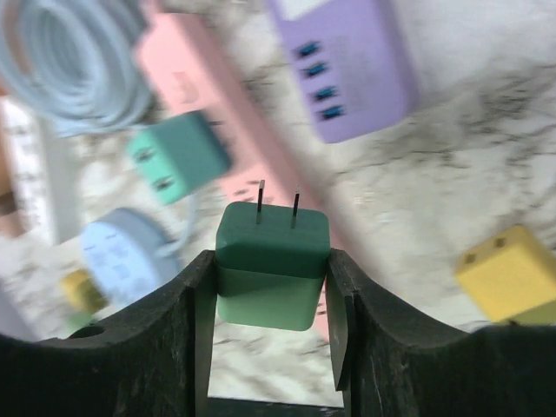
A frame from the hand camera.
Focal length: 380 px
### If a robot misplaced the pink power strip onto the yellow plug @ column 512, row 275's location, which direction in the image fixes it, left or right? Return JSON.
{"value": "left"}

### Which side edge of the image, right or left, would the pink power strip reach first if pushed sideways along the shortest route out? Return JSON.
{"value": "left"}

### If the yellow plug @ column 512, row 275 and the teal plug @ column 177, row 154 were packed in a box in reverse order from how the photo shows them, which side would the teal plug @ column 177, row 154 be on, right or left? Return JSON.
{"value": "right"}

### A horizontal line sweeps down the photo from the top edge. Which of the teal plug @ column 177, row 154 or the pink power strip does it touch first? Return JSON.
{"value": "the pink power strip"}

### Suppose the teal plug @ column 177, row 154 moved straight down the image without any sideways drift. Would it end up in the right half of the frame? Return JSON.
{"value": "no"}

